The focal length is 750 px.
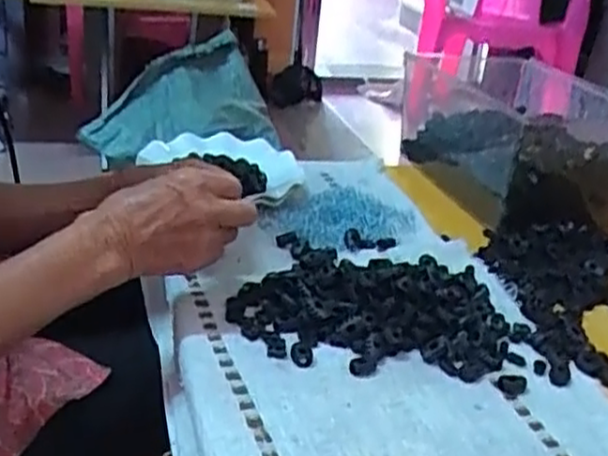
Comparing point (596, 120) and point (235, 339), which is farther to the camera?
point (596, 120)

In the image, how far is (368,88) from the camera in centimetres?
262.3

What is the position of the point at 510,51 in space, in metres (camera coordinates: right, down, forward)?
(0.674, -0.576, 2.439)

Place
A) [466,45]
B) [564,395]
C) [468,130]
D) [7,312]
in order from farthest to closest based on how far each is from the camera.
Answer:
[466,45] > [468,130] > [564,395] > [7,312]

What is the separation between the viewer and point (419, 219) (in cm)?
82.6

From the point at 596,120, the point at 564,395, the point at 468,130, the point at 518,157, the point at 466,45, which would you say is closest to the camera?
the point at 564,395

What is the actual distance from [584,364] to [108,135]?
0.856 meters

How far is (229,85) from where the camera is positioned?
1.316m

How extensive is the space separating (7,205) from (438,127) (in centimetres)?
55.4

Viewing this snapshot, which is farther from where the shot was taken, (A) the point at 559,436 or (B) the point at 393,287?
(B) the point at 393,287

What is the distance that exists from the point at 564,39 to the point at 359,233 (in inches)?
73.80

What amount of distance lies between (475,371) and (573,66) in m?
2.061

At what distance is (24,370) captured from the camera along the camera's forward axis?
0.606m

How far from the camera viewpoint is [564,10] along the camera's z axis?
7.600 ft

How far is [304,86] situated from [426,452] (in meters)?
2.142

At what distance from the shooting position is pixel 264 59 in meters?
2.221

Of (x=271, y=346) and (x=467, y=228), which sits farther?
(x=467, y=228)

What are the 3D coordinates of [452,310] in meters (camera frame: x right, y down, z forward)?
(0.125, 0.069, 0.632)

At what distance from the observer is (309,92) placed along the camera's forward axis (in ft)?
8.379

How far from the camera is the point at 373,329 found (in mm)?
608

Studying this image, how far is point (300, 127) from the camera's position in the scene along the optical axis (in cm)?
256.1

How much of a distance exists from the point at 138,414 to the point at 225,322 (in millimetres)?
109

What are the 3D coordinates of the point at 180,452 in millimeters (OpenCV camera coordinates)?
(-91, 166, 558)
